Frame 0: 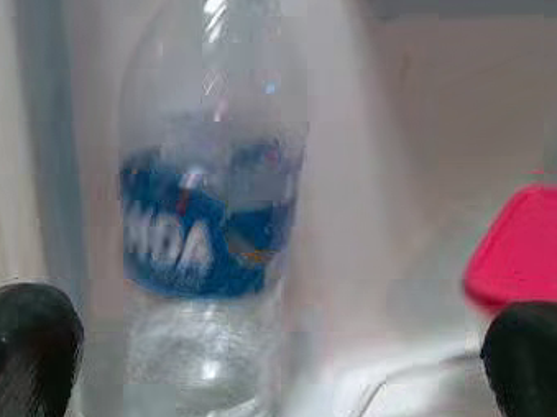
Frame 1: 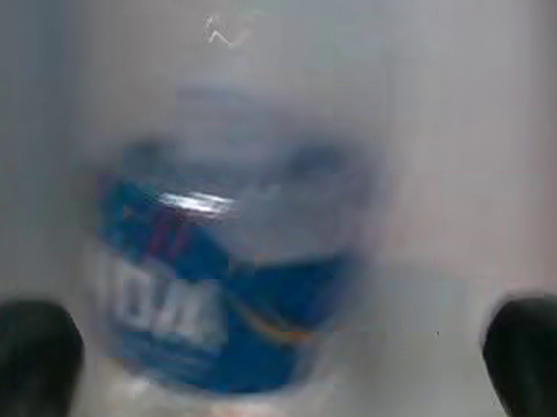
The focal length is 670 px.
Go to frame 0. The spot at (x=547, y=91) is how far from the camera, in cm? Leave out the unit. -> 32.0
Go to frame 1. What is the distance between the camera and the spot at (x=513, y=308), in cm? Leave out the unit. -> 9.7
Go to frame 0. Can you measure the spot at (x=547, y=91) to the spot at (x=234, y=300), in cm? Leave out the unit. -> 18.9
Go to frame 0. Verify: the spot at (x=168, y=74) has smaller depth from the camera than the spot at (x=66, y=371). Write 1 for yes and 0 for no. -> 0
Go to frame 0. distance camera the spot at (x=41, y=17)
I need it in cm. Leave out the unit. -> 19.9
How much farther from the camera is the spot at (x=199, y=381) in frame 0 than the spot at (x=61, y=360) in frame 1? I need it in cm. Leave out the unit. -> 15.2
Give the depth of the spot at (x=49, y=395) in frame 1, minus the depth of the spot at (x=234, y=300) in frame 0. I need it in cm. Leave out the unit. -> -13.9
